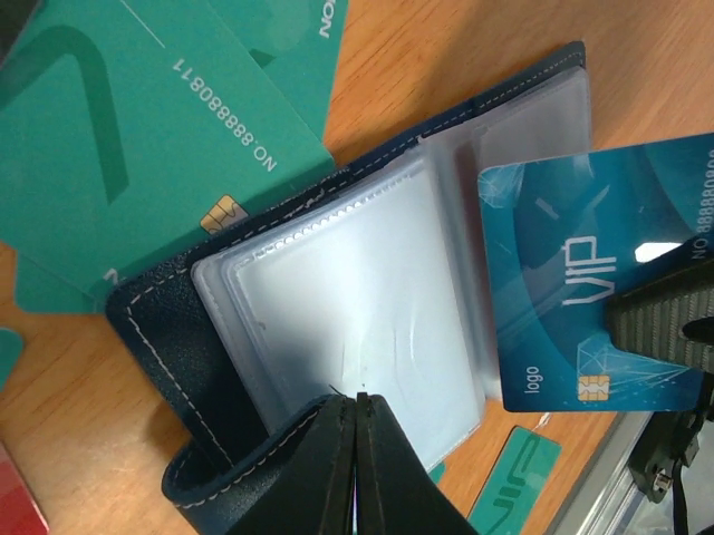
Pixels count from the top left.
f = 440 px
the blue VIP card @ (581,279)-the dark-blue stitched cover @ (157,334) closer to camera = The dark-blue stitched cover
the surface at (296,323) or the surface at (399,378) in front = The surface at (296,323)
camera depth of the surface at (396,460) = 2.5 inches
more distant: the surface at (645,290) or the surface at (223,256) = The surface at (645,290)
